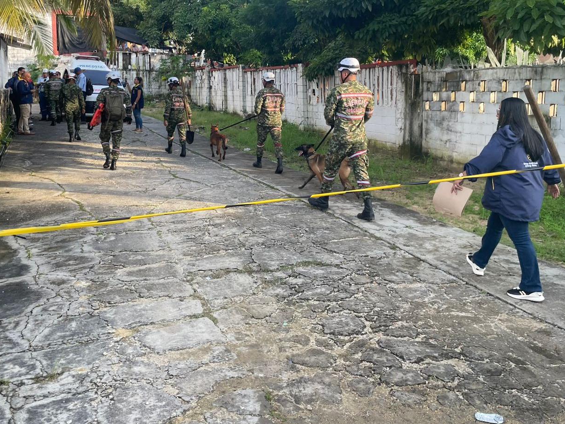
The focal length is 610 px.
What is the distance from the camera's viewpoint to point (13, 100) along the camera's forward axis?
50.2ft

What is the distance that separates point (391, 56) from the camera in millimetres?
13834

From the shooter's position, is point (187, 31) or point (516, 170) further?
point (187, 31)

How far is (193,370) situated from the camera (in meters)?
3.67

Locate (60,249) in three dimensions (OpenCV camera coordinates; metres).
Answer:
(-2.27, 0.38, 6.13)

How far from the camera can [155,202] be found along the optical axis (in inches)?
321

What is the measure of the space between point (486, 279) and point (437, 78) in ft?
20.9

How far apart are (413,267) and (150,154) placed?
8603 millimetres

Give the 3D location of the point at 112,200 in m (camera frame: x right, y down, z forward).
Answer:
(-2.35, -0.16, 8.29)

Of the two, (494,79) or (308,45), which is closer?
(494,79)

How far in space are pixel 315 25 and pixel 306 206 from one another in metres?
5.75

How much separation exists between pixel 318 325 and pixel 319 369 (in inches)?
25.6

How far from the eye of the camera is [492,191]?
4.92 meters

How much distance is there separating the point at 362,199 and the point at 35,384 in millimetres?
5738

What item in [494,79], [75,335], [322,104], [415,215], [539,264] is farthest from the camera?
[322,104]

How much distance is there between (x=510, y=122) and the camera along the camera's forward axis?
4.84 m

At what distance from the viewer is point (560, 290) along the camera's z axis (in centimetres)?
513

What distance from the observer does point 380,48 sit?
40.8 feet

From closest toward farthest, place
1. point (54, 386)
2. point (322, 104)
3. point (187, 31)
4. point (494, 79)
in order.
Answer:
point (54, 386)
point (494, 79)
point (322, 104)
point (187, 31)

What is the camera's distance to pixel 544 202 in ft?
26.1

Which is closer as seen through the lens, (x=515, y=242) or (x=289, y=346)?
(x=289, y=346)

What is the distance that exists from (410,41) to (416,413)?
380 inches

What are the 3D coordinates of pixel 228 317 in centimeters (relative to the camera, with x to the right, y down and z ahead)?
(-40, 78, 449)
